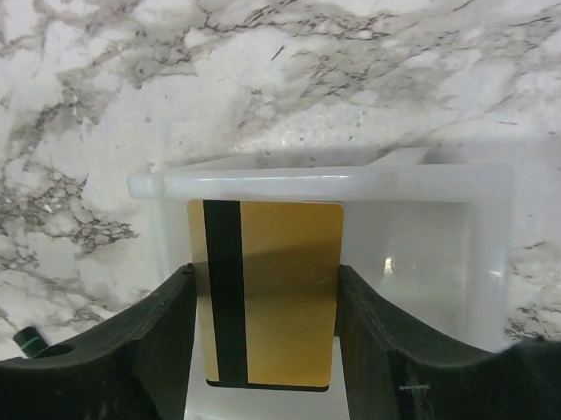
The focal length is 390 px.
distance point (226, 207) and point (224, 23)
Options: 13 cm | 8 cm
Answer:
13 cm
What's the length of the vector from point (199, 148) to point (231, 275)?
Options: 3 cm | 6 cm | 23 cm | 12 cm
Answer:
12 cm
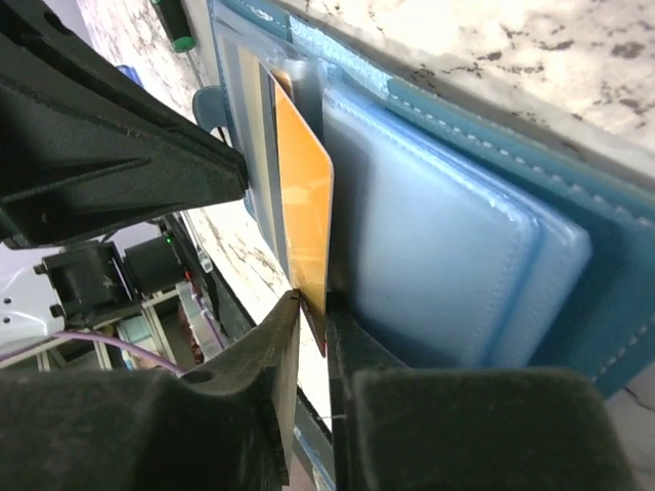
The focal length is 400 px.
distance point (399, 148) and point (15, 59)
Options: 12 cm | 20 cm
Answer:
12 cm
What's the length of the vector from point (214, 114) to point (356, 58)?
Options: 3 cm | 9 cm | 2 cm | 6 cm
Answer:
9 cm
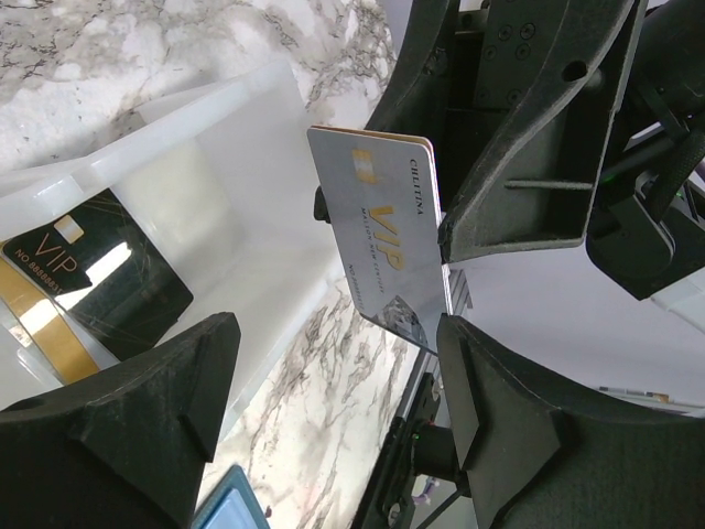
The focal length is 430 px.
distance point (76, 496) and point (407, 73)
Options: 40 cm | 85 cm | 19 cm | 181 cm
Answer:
19 cm
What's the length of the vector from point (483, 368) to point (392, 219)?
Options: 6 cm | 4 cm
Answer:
6 cm
